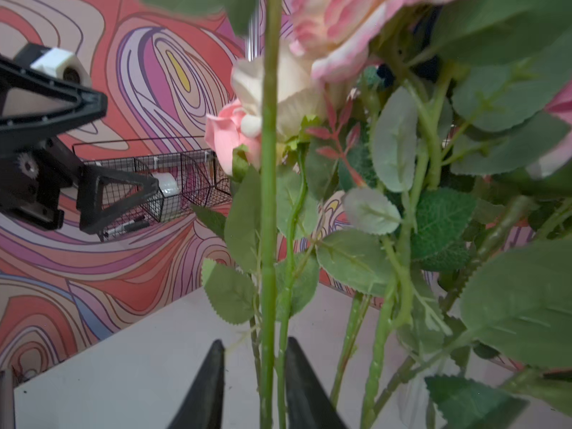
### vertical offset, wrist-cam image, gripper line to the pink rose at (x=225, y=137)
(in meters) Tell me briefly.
0.06 meters up relative to the gripper axis.

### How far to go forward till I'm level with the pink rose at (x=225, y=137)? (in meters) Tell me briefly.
0.12 meters ahead.

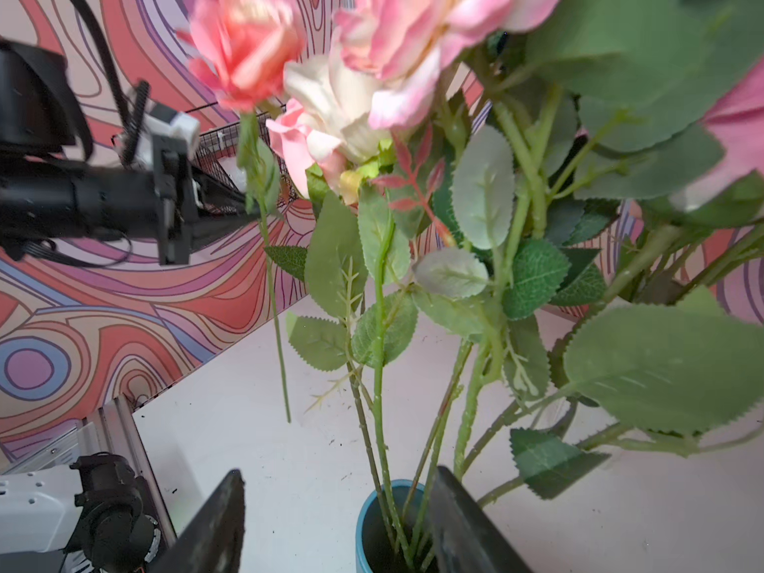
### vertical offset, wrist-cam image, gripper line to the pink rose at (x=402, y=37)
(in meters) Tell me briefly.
0.10 meters up relative to the gripper axis.

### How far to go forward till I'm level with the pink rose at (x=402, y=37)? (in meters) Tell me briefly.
0.03 meters ahead.

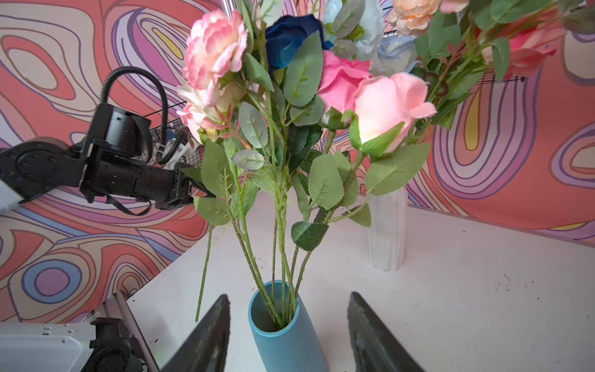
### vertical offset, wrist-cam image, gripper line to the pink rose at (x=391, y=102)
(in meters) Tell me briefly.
0.07 meters up relative to the gripper axis.

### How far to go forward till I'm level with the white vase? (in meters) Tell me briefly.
0.31 meters ahead.

